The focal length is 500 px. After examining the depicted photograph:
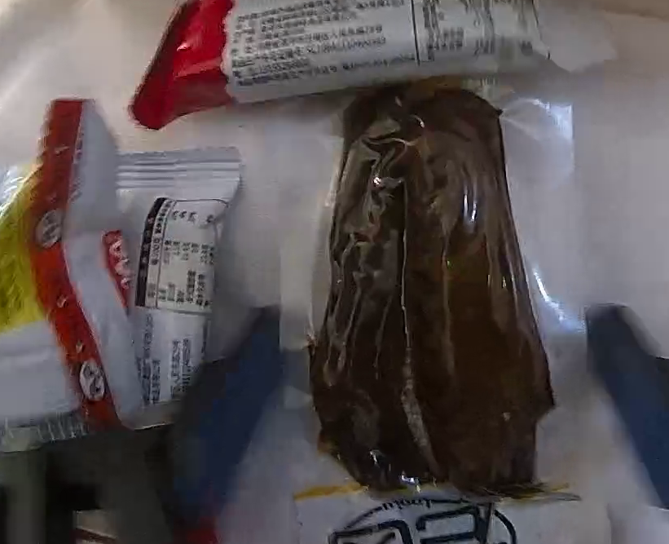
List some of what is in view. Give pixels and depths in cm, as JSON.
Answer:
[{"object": "red-and-silver wrapped bar", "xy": [363, 34], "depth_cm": 8.9}]

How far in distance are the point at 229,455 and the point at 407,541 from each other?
0.049 m

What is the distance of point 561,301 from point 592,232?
17 millimetres

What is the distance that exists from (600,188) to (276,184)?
0.074 meters

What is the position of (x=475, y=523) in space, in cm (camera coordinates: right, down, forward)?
(2.8, 5.8, 10.0)

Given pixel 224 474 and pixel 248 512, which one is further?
pixel 248 512

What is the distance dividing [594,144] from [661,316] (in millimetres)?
43

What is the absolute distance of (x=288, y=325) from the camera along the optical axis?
11.3cm

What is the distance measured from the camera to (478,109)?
94mm

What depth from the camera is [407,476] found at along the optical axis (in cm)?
9.9

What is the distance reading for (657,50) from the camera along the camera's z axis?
9.4 cm

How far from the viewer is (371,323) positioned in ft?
0.319

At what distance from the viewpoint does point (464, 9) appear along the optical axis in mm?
85

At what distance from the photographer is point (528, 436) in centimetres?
9.5

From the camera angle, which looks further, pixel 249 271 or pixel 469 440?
pixel 249 271

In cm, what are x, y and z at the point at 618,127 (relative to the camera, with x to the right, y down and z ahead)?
(6.4, -3.2, 9.7)

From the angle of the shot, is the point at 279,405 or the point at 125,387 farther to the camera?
the point at 279,405

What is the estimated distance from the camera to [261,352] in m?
0.099
